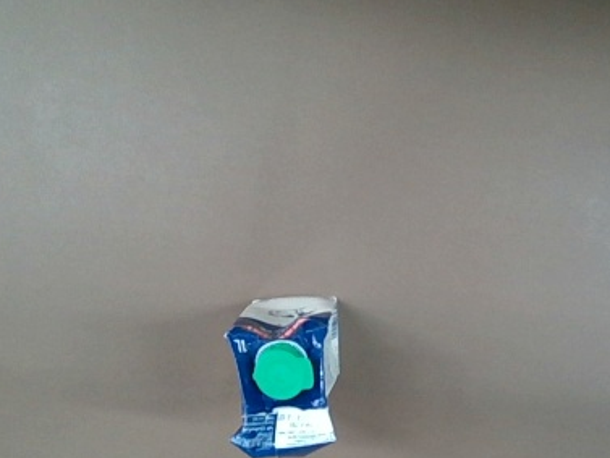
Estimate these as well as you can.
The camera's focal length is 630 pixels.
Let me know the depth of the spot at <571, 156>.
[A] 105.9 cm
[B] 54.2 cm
[B]
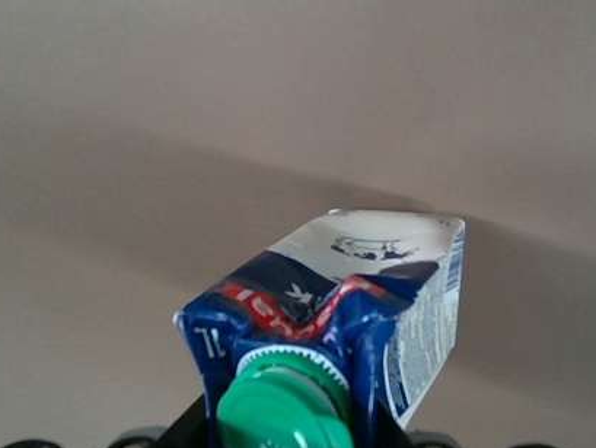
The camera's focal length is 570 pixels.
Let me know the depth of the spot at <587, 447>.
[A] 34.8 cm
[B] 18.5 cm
[A]
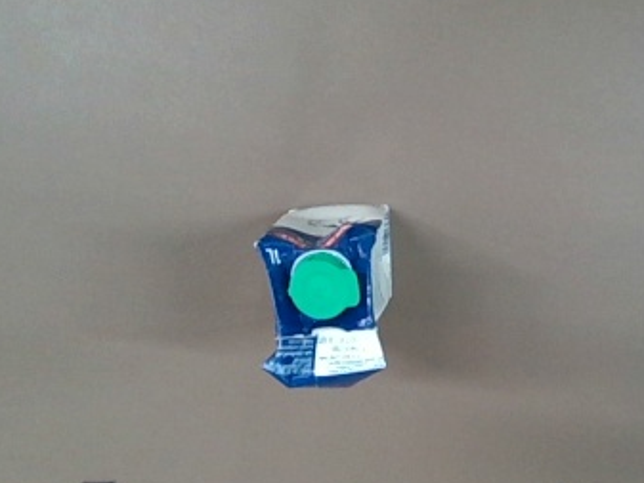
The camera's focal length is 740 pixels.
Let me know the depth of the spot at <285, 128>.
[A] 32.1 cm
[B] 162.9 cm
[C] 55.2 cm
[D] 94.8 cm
[C]
